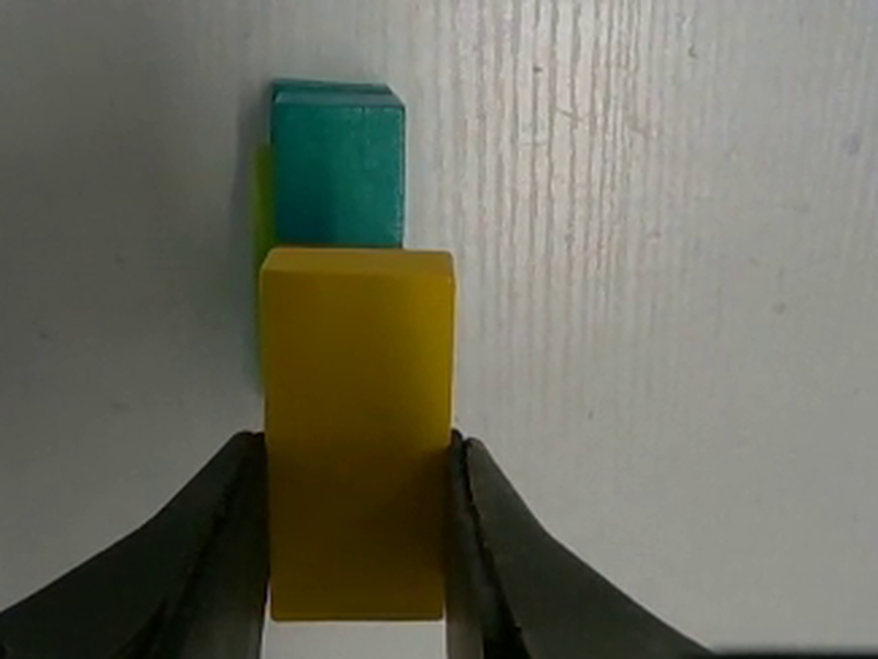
The separation between the fingertips and the yellow block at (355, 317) measures 23 millimetres.
